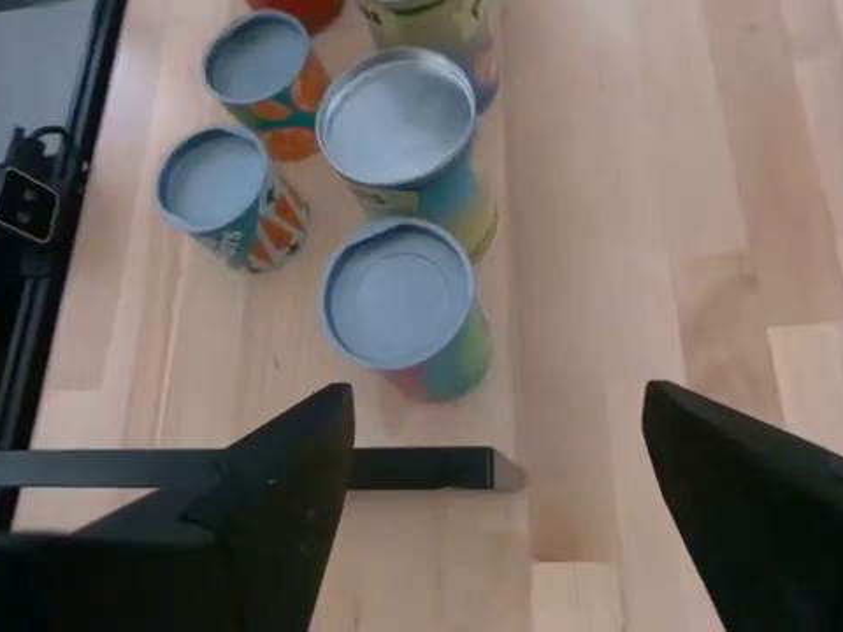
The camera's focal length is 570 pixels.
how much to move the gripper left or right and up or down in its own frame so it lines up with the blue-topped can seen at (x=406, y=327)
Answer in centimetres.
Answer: 3.1 to the left / 2.9 down
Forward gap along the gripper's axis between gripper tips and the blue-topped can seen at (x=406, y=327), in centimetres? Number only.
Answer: 11.5
